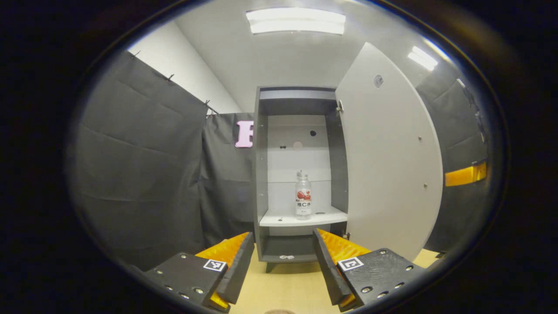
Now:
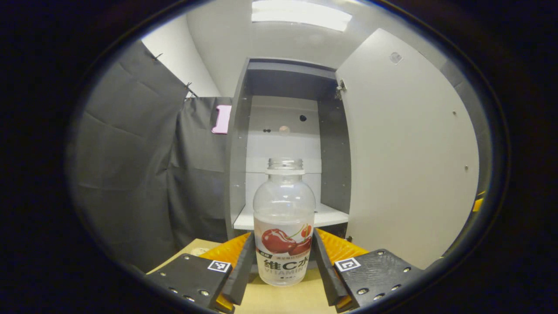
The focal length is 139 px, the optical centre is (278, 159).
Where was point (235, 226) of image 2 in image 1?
[260, 227]
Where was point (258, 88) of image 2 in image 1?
[272, 111]
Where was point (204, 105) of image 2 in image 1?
[225, 122]
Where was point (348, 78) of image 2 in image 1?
[344, 99]
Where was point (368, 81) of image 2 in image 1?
[358, 106]
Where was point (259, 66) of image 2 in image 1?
[269, 95]
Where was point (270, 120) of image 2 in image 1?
[284, 138]
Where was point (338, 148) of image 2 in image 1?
[340, 160]
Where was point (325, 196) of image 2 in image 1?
[334, 199]
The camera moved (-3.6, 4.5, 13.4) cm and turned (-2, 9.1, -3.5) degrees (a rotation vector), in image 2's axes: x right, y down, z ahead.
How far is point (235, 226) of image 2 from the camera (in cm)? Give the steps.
In image 1: (260, 227)
Lens distortion: too large to triangulate
Estimated depth ≈ 30.6 cm
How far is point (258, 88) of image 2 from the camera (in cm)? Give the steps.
In image 1: (272, 111)
Lens distortion: too large to triangulate
Estimated depth ≈ 57.1 cm
